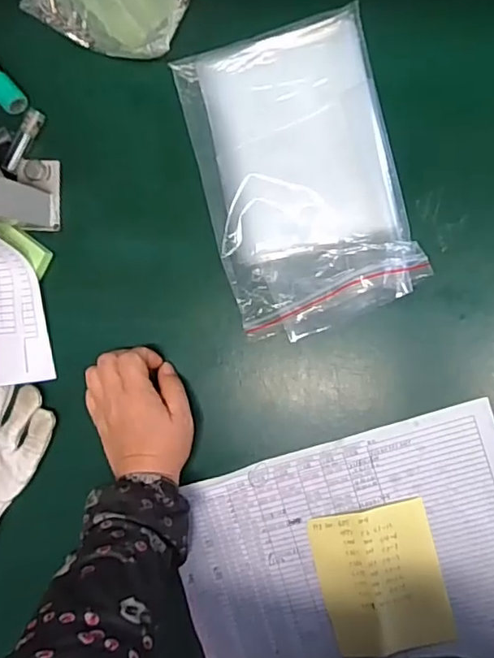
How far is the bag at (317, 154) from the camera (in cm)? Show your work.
Edges: (265, 34), (343, 319)
Physical span ≈ 23.3 cm
Span in pixels = sqrt((343 - 265)^2 + (319 - 34)^2) = 295 px
Focal length ≈ 540 px
Depth = focal length * physical span / span in pixels = 540 * 23.3 / 295 = 42.7 cm
